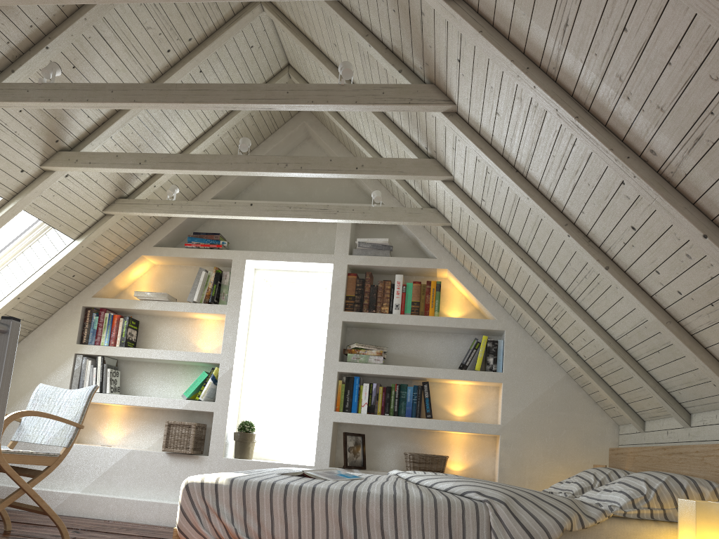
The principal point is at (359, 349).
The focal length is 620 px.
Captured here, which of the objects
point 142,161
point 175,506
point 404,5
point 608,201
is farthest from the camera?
point 175,506

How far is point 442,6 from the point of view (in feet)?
5.88

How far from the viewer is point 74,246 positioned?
150 inches

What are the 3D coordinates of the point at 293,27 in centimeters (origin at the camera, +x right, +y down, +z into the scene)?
(-34, -166, 318)

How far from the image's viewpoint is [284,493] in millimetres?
2012

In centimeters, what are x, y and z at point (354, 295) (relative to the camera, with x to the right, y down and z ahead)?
(-3, -36, 407)

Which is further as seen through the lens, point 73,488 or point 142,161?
point 73,488

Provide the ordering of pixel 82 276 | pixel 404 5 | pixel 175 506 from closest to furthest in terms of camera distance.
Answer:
pixel 404 5 < pixel 175 506 < pixel 82 276

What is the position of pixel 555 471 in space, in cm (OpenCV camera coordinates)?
(117, 73, 369)

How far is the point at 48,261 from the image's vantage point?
3.81 metres

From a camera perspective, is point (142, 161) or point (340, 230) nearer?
point (142, 161)

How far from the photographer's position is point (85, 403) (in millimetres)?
3067

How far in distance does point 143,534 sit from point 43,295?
68.1 inches

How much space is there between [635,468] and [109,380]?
3.28 metres

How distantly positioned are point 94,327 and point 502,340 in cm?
275

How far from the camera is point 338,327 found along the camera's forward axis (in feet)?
13.2

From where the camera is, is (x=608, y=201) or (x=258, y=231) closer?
(x=608, y=201)

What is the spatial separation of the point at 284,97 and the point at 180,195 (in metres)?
1.99

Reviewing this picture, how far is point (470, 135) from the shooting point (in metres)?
2.33

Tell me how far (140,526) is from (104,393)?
0.99m

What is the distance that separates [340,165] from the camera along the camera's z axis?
9.74 ft

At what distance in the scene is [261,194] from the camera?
4456 millimetres

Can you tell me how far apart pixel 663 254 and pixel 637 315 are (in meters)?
0.52
